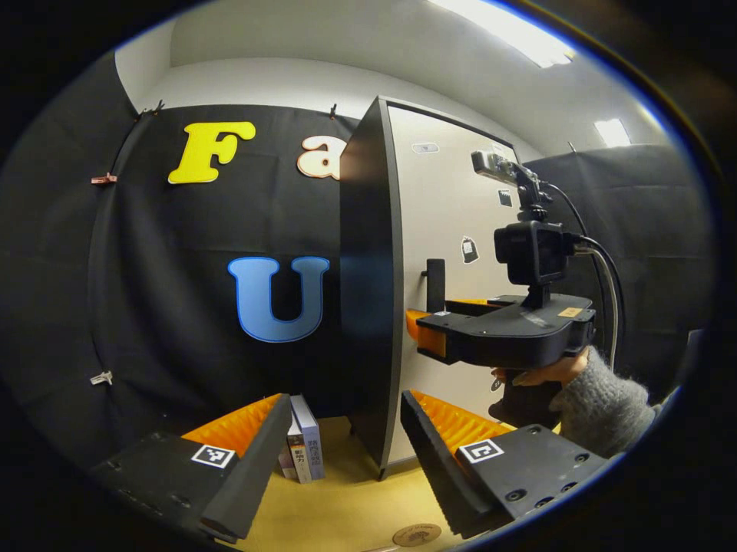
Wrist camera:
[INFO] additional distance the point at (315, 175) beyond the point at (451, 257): 41.8 cm
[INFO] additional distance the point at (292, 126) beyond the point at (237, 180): 10.2 cm
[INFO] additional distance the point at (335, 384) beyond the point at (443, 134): 37.1 cm
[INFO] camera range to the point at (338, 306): 79.4 cm
